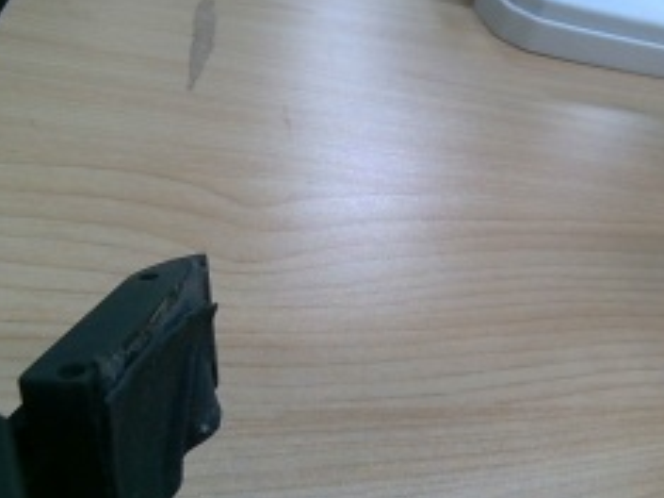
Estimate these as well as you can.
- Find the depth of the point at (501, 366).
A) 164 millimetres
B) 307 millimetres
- A
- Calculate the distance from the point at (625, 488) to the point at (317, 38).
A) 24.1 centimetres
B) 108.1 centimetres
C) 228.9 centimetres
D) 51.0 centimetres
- A
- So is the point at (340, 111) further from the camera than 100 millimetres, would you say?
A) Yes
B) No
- A
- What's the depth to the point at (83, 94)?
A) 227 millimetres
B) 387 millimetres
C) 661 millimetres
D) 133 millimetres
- A
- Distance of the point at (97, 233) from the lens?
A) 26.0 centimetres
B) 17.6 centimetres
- B
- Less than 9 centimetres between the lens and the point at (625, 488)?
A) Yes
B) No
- B
